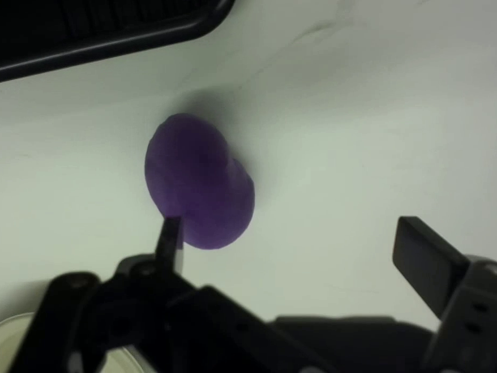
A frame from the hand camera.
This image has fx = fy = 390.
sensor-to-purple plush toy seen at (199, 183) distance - 22.3 centimetres
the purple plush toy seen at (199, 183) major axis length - 8.5 centimetres
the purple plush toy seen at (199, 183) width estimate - 5.5 centimetres
